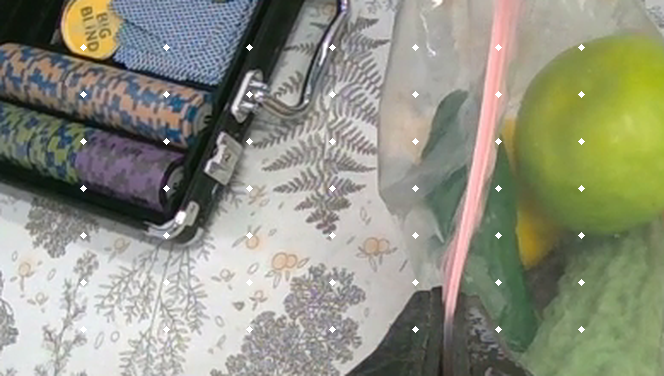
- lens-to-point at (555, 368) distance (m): 0.21
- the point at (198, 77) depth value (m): 0.51
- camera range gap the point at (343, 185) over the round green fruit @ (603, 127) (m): 0.24
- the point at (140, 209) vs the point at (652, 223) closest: point at (652, 223)
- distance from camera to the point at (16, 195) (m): 0.56
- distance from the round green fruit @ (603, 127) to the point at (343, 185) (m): 0.26
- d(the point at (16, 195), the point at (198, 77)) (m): 0.17
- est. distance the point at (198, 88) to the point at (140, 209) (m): 0.09
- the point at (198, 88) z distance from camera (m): 0.51
